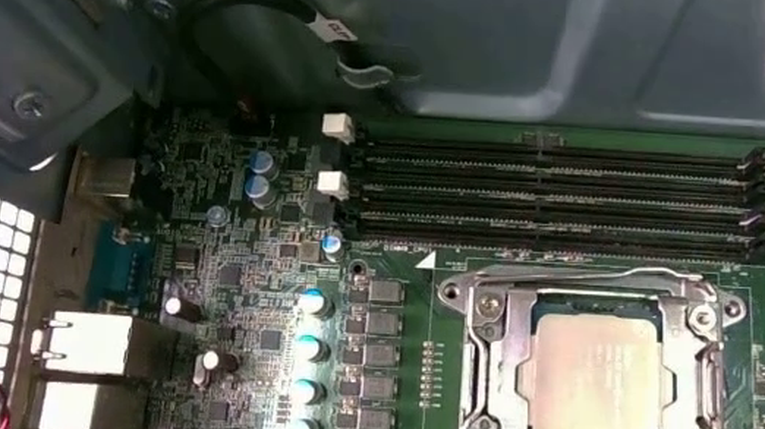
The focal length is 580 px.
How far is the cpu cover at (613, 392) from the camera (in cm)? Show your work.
Real size ≈ 8.4 cm
Opposite edges: (460, 390), (724, 395)
Apparent size = √((724 − 460)² + (395 − 390)²) = 264 px
Depth = focal length × real size / apparent size = 580 × 8.4 / 264 = 18.5 cm
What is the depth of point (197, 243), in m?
0.197
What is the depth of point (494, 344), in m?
0.185
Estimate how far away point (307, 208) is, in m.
0.198
